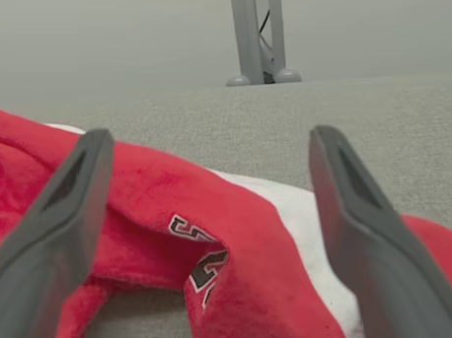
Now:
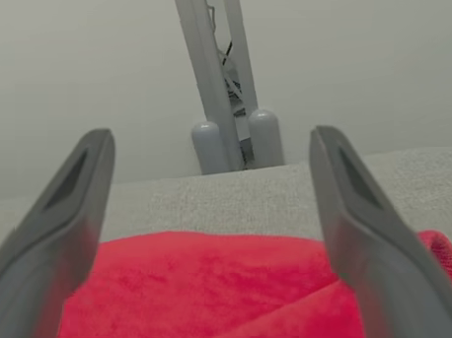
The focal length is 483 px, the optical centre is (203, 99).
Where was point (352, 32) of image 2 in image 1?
[369, 6]
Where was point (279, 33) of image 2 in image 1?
[309, 2]
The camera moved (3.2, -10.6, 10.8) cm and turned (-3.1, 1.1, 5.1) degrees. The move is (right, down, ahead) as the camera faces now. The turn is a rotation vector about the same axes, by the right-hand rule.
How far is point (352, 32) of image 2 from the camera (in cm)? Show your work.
In image 1: (369, 6)
Lens distortion: small
Corrected for the turn = (369, 6) rotated by (3.1, -1.1, -5.1) degrees = (351, -35)
Disparity in y = -35 - 32 = -67 px
Pixels from centre = -35 - 99 = -134 px
Depth = (focal length * move down - pixels from centre * move ahead) / disparity = (483 * (-10.6) - (-134) * 10.8) / (-67) = (-5119.8 - (-1447.2)) / (-67) = -3672.6 / (-67) = 54.8 cm
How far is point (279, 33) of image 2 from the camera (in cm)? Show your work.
In image 1: (309, 2)
Lens distortion: small
Corrected for the turn = (309, 2) rotated by (3.1, -1.1, -5.1) degrees = (290, -34)
Disparity in y = -34 - 33 = -67 px
Pixels from centre = -34 - 99 = -133 px
Depth = (focal length * move down - pixels from centre * move ahead) / disparity = (483 * (-10.6) - (-133) * 10.8) / (-67) = (-5119.8 - (-1436.4)) / (-67) = -3683.4 / (-67) = 55.0 cm
